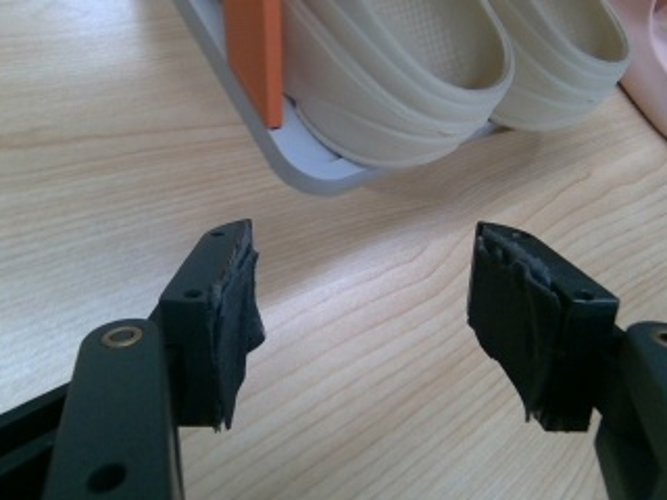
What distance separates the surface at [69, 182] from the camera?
In camera coordinates, the surface at [69, 182] has a depth of 0.155 m.
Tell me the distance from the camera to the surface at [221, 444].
Seen from the camera, the surface at [221, 444] lies at a depth of 0.141 m.
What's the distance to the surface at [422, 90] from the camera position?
The surface at [422, 90] sits 0.164 m from the camera.
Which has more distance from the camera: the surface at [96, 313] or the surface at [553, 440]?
As for the surface at [553, 440] and the surface at [96, 313], the farther away is the surface at [553, 440].
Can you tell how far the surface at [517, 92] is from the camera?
The camera depth at the surface at [517, 92] is 0.230 m.
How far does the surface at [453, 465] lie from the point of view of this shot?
The estimated depth of the surface at [453, 465] from the camera is 0.172 m.
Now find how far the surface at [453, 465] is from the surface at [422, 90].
Between the surface at [422, 90] and the surface at [453, 465], the distance is 0.141 m.
